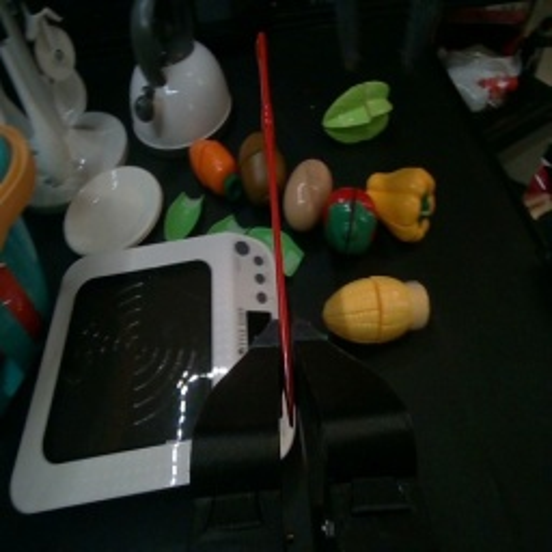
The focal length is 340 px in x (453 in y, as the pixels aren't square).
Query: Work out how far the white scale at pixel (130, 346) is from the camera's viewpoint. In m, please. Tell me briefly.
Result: Around 0.253 m.
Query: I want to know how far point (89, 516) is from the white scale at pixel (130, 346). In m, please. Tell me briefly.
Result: About 0.091 m.
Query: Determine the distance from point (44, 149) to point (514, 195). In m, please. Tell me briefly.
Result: I'd say 0.483 m.
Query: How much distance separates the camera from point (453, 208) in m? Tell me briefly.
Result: 0.341 m or so.
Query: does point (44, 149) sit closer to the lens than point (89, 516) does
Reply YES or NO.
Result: NO
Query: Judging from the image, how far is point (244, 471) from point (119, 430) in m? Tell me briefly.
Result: That's roughly 0.187 m.
